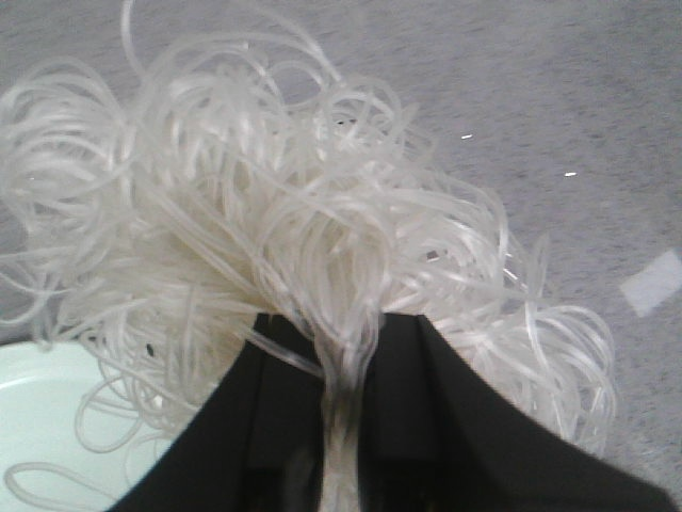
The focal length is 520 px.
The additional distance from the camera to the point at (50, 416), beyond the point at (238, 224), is 0.10 metres.
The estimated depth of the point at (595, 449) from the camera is 0.30 metres.
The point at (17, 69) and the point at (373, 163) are 0.24 metres apart.
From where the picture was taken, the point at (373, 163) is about 0.18 metres away.
